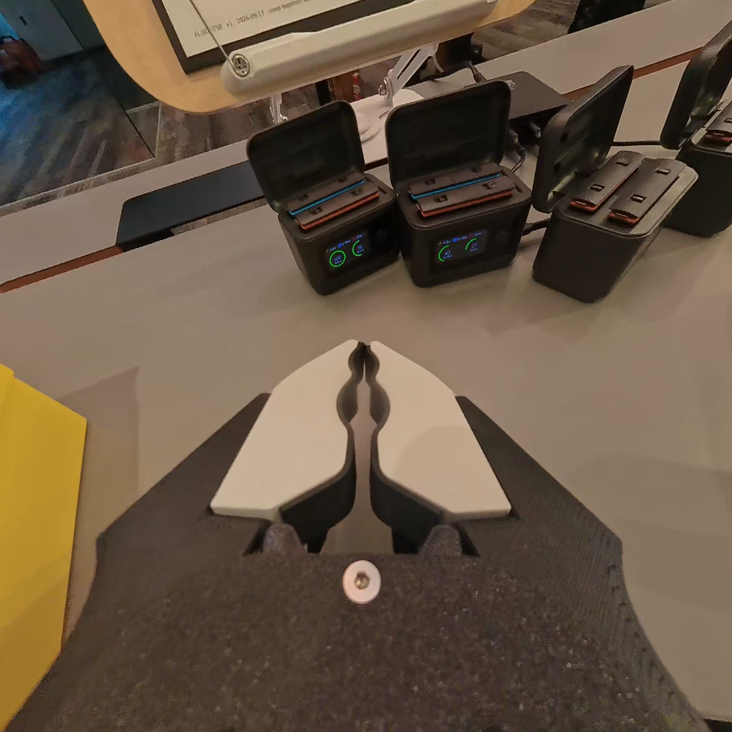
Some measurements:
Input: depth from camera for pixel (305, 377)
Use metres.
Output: Looks like 0.102 metres.
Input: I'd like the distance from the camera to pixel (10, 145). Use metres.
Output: That's 2.819 metres.
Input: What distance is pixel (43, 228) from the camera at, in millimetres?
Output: About 361 millimetres from the camera.
